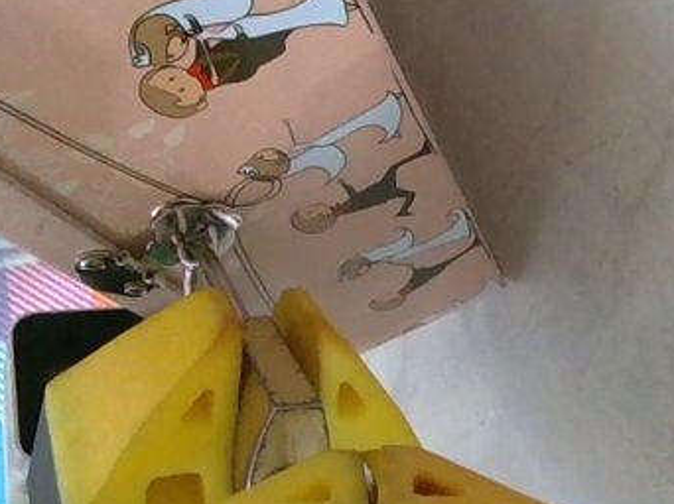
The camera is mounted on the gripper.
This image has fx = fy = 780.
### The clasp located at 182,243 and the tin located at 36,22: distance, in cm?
approx. 6.2 centimetres

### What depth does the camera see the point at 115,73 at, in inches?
approx. 5.0 inches

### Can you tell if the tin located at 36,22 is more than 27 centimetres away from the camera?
no

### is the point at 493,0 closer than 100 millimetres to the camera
no

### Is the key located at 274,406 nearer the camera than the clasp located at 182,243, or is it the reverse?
the key

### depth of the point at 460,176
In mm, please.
approx. 285 millimetres

